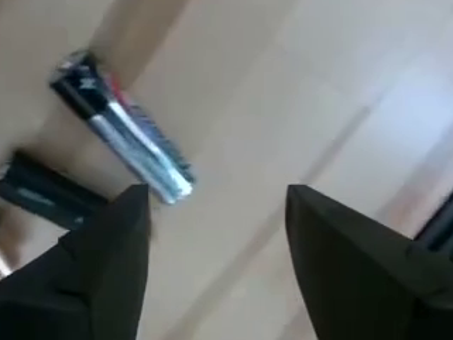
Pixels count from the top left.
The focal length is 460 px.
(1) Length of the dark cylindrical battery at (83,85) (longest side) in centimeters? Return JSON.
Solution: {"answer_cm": 6}
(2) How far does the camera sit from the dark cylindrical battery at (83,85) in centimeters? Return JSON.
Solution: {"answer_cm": 13}
